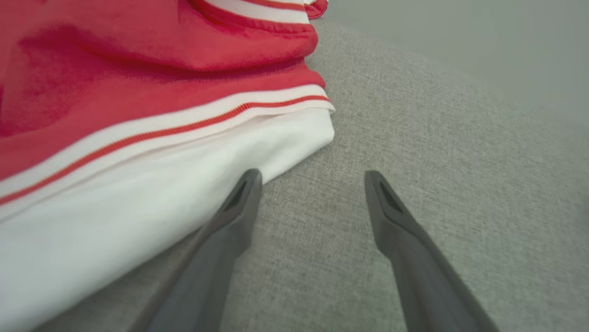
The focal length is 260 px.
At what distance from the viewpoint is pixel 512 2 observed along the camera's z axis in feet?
1.193

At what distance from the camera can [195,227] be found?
3.45 inches

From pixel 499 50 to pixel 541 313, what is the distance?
0.481 metres

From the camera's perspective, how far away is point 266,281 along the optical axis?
0.285ft

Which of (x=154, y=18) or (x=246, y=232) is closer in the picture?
(x=246, y=232)

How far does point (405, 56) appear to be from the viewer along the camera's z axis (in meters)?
0.192

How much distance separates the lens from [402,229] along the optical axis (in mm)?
76

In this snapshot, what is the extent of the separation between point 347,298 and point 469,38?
0.504 metres

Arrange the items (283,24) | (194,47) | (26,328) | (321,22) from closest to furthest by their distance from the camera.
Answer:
(26,328) < (194,47) < (283,24) < (321,22)

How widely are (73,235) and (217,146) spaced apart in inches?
1.87

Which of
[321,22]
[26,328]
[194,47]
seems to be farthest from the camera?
[321,22]

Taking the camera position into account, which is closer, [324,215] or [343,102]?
[324,215]

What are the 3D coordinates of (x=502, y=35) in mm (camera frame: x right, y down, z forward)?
(344, -217, 401)

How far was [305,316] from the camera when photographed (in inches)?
3.30

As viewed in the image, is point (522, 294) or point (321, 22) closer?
point (522, 294)

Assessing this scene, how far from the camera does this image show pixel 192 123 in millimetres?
100

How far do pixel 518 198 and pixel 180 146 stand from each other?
0.165 m

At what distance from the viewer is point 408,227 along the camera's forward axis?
7.6 cm

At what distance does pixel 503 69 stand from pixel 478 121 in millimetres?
384

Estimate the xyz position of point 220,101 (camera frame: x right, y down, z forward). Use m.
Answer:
(-0.031, -0.027, 0.109)

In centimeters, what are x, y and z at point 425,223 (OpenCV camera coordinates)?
(5.7, 2.5, 11.1)

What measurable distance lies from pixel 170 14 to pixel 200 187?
0.077m

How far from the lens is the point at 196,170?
0.088m
